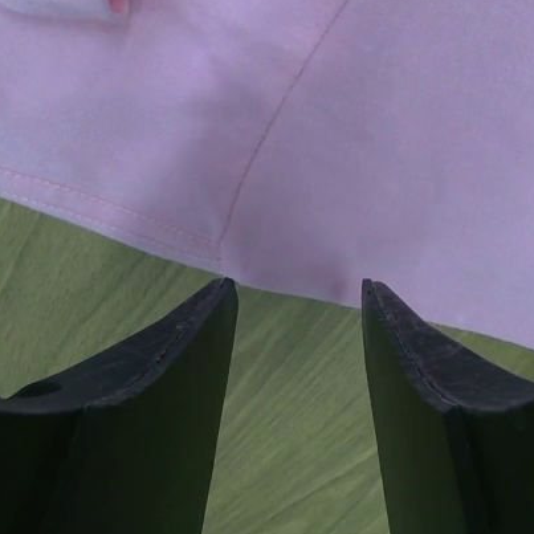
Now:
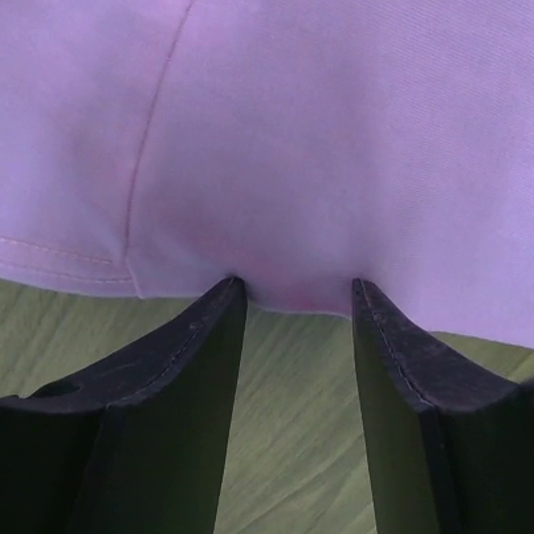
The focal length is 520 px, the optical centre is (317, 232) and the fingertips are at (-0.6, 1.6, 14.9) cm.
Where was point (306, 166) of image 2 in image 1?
[391, 179]
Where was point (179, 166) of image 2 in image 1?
[287, 169]
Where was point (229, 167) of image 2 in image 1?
[328, 174]
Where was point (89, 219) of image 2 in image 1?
[200, 202]
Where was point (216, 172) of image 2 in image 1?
[316, 177]
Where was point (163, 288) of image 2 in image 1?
[241, 271]
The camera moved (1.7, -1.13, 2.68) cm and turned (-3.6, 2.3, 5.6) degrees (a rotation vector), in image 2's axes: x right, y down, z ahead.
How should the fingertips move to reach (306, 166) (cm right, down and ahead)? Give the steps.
Match in image 1: (391, 179)
Lens distortion: small
With the camera's turn undone = (391, 179) rotated by (3.6, -2.3, -5.6) degrees = (363, 140)
Parallax in x = 363 - 306 = 57 px
Pixels from centre = 363 - 317 = 46 px
Depth = (focal length · move right - pixels from centre · move ahead) / parallax = (520 · 1.7 - 46 · 2.68) / 57 = (884 - 123.28) / 57 = 760.72 / 57 = 13.3 cm
Right of the camera = (x - centre x) · depth / focal length = (306 - 317) · 13.3 / 520 = -0.3 cm
Down from the camera = (y - centre y) · depth / focal length = (166 - 232) · 13.3 / 520 = -1.7 cm
From the fingertips = (right, down, depth) - fingertips = (-0.3, -1.7, 13.3) - (-0.6, 1.6, 14.9) = (0.3, -3.3, -1.6) cm
Between the fingers? no
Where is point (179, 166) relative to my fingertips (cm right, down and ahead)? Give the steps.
Match in image 1: (287, 169)
Lens distortion: small
With the camera's turn undone = (287, 169) rotated by (3.6, -2.3, -5.6) degrees = (258, 140)
Parallax in x = 258 - 179 = 79 px
Pixels from centre = 258 - 317 = -59 px
Depth = (focal length · move right - pixels from centre · move ahead) / parallax = (520 · 1.7 - (-59) · 2.68) / 79 = (884 - (-158.12)) / 79 = 1042.12 / 79 = 13.2 cm
Right of the camera = (x - centre x) · depth / focal length = (179 - 317) · 13.2 / 520 = -3.5 cm
Down from the camera = (y - centre y) · depth / focal length = (166 - 232) · 13.2 / 520 = -1.7 cm
From the fingertips = (right, down, depth) - fingertips = (-3.5, -1.7, 13.2) - (-0.6, 1.6, 14.9) = (-2.9, -3.3, -1.7) cm
Between the fingers? no
